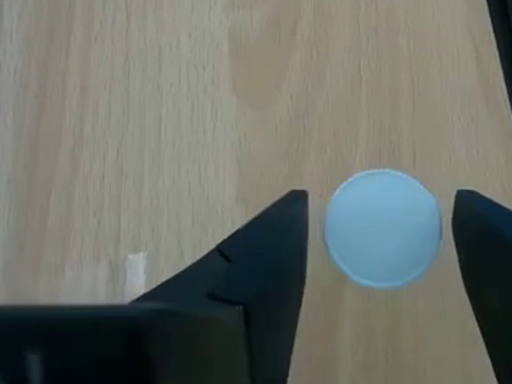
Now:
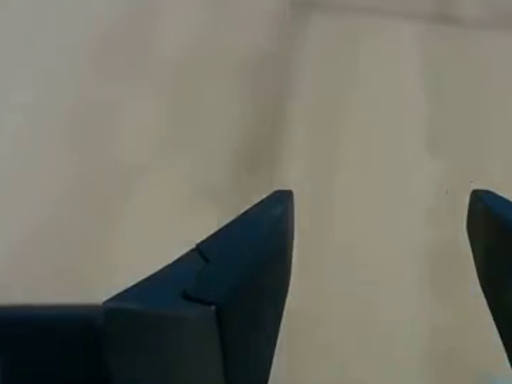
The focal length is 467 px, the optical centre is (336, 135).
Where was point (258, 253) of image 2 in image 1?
on the gripper
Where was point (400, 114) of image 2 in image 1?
out of view
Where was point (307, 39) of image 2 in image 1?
out of view
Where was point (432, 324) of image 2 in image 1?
[242, 136]
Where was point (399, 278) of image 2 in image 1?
[187, 83]
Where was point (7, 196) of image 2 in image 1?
out of view
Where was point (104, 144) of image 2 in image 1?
out of view
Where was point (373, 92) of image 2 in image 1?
out of view
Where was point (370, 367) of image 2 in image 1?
[151, 215]
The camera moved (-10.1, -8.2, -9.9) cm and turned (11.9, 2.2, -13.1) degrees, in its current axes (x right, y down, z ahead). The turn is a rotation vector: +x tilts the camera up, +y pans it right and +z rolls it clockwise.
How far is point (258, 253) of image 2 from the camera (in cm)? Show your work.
Match in image 1: it moves with the camera, so can't triangulate
Estimated depth ~ 7.4 cm
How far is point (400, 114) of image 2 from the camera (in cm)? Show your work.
Match in image 1: out of view, so can't triangulate
Estimated depth ~ 33.2 cm
